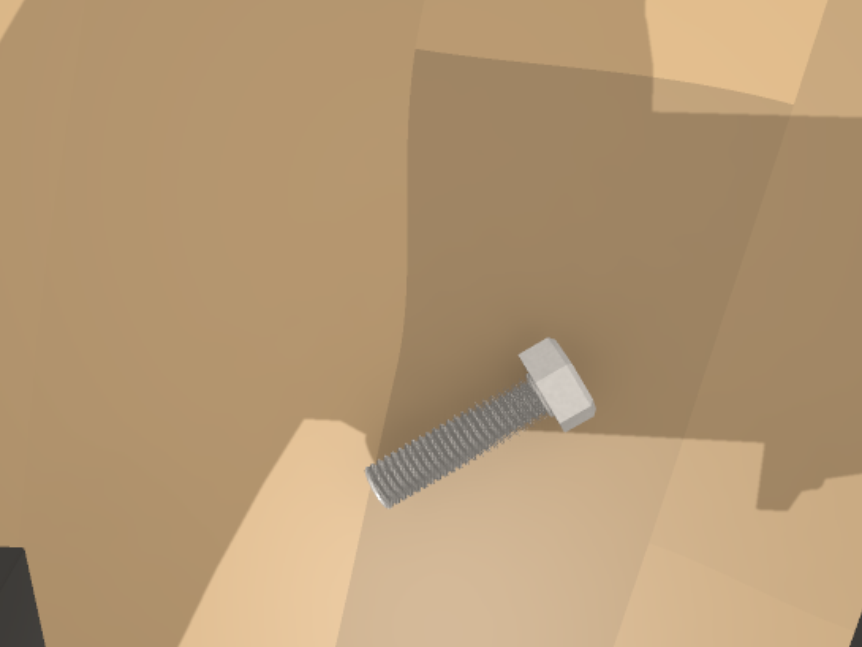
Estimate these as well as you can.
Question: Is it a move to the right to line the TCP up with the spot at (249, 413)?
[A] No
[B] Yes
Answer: [A] No

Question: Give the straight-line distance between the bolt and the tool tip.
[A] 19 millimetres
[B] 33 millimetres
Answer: [B] 33 millimetres

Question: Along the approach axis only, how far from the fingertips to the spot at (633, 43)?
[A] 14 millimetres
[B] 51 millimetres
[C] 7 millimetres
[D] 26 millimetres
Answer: [B] 51 millimetres

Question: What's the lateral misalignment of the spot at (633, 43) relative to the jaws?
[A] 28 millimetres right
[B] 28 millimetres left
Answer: [A] 28 millimetres right

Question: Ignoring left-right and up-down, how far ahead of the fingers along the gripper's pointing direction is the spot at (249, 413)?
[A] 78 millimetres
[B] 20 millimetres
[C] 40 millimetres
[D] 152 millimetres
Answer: [C] 40 millimetres

